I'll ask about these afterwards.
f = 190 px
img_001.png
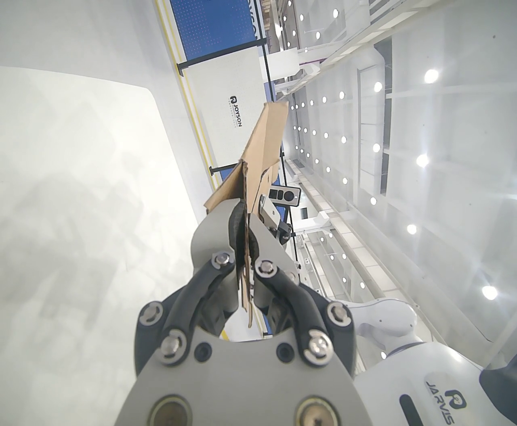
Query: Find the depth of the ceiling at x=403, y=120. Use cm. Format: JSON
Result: {"value_cm": 370}
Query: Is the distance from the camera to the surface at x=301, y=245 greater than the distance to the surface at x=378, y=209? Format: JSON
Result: {"value": true}
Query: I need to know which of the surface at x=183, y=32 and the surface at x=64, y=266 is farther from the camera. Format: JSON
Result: {"value": "surface at x=183, y=32"}
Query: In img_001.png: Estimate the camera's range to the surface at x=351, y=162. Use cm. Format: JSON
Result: {"value_cm": 553}
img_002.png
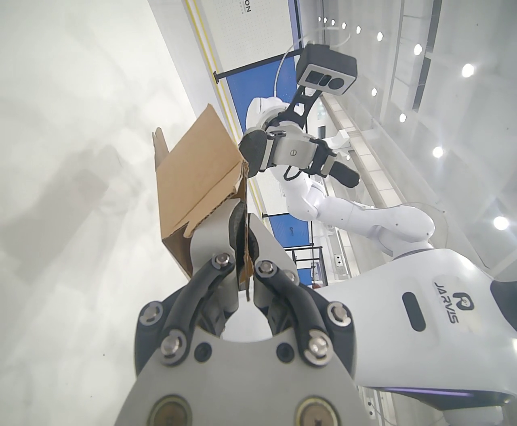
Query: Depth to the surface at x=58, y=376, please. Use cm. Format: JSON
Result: {"value_cm": 17}
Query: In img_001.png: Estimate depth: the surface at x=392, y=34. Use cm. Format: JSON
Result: {"value_cm": 337}
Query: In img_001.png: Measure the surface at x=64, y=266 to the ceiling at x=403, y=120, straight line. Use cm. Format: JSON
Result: {"value_cm": 523}
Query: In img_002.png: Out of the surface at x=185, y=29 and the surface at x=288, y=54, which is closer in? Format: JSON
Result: {"value": "surface at x=185, y=29"}
